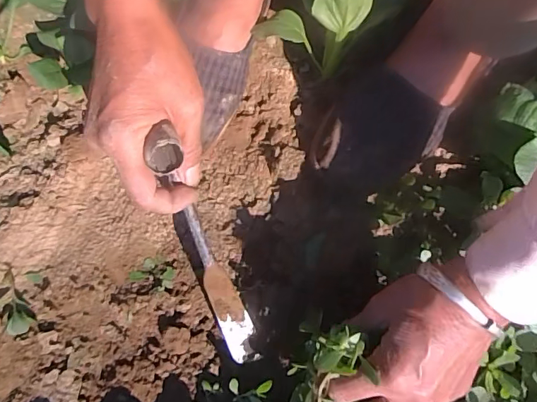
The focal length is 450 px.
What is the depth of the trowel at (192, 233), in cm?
33.0
